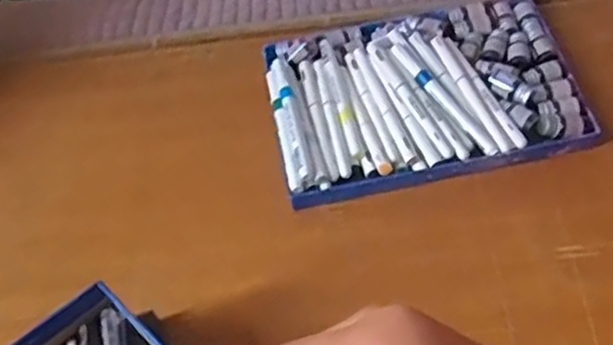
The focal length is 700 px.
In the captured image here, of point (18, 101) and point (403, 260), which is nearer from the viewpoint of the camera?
point (403, 260)

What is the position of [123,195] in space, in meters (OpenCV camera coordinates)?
(-0.160, 0.022, 0.643)

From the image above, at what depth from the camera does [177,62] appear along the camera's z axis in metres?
0.724

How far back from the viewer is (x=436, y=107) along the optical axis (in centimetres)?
61.3

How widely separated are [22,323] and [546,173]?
17.56 inches

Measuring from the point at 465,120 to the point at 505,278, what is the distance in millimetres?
152

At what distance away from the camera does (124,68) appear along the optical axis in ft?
2.394

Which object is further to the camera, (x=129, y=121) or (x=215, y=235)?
(x=129, y=121)

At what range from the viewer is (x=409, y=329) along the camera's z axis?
180 millimetres

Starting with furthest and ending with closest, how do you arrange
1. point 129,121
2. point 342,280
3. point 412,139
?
point 129,121
point 412,139
point 342,280

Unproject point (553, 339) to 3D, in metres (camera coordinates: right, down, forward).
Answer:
(0.180, 0.122, 0.486)

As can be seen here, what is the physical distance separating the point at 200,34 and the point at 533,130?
364 millimetres

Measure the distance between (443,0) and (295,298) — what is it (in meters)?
0.384

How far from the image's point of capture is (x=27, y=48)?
793 millimetres

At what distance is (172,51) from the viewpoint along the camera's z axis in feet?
2.429

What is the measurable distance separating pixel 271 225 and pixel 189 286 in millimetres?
82

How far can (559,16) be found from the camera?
68.7cm

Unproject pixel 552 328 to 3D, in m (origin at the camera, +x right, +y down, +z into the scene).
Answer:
(0.181, 0.115, 0.492)

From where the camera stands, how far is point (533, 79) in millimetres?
624

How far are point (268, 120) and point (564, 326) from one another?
31.7 centimetres

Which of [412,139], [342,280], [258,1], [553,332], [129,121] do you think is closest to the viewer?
[553,332]

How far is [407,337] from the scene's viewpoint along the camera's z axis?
178mm

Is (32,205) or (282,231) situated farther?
(32,205)
